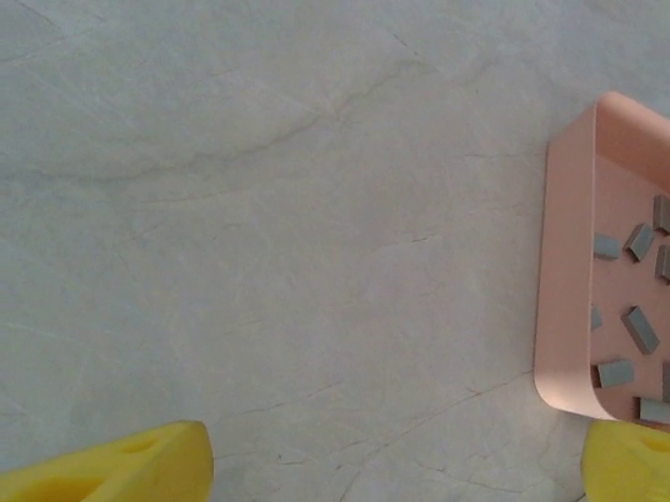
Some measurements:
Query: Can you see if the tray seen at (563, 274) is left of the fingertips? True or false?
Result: false
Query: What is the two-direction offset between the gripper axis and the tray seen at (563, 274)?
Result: right by 3.4 in and down by 1.7 in
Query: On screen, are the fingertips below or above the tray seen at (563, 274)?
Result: below
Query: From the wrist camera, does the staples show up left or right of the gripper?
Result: right
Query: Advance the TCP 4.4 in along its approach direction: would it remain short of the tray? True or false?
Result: true
